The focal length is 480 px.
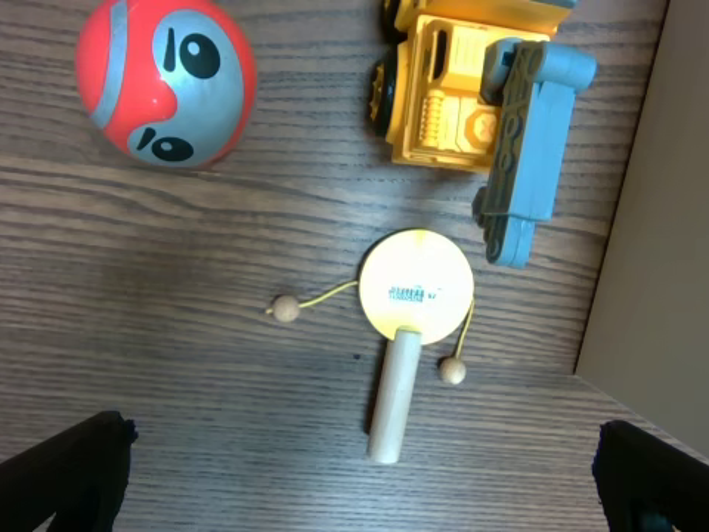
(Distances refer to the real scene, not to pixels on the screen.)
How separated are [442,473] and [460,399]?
38 mm

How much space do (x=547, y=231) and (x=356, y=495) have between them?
0.15 meters

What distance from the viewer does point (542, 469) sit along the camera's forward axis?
0.772ft

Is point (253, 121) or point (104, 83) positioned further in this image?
point (253, 121)

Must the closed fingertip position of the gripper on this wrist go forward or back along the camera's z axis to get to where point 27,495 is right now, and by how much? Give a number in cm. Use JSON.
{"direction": "back", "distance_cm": 2.7}

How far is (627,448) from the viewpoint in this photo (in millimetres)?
84

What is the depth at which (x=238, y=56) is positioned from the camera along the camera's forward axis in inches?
6.14

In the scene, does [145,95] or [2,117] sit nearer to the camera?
[145,95]

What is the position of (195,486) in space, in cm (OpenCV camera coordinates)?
(-7.2, 10.1, 21.9)

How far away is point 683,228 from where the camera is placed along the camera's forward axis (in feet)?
0.59

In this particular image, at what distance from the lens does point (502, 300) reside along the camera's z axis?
222 millimetres

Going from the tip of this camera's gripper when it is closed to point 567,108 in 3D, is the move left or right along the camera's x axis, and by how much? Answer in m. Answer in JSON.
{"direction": "right", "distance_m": 0.059}

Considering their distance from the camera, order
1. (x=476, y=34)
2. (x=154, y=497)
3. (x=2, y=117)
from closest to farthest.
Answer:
1. (x=476, y=34)
2. (x=2, y=117)
3. (x=154, y=497)

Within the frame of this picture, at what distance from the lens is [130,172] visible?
0.20 metres

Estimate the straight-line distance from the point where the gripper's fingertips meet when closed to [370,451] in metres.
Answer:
0.12

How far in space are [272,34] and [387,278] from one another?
11.2 centimetres

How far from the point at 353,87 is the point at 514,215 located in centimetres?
10.2

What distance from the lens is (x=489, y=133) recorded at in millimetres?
155

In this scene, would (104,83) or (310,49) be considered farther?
(310,49)

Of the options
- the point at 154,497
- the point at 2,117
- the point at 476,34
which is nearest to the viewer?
the point at 476,34

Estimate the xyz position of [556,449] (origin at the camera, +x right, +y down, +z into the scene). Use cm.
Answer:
(10.0, 9.2, 23.5)

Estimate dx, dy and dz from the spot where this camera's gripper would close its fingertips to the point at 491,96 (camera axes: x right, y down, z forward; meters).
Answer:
(0.043, -0.089, 0.060)

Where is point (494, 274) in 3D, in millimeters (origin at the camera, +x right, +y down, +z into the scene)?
(64, 4, 220)

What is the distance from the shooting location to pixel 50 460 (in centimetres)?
7.3

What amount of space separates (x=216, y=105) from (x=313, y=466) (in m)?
0.16

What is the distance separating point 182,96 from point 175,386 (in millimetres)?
126

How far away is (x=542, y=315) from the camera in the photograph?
0.23m
